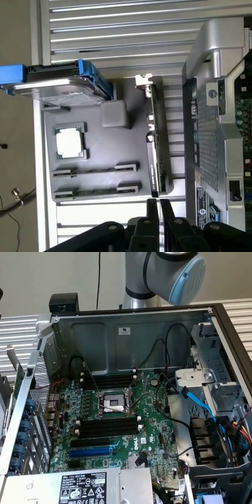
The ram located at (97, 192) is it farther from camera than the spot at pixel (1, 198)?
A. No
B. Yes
A.
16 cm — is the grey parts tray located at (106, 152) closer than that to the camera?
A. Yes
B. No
B.
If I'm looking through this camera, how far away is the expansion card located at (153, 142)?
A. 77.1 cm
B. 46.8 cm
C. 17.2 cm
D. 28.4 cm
D.
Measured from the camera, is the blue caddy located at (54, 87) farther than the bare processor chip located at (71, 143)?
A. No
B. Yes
A.
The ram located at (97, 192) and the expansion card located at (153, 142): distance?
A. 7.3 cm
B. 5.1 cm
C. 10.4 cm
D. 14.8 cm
D.
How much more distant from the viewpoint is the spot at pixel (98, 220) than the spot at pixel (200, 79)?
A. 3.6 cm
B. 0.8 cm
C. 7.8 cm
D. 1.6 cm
C.
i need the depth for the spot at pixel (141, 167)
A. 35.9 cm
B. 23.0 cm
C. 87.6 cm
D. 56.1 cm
A.
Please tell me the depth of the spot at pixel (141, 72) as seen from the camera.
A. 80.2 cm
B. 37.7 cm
B.
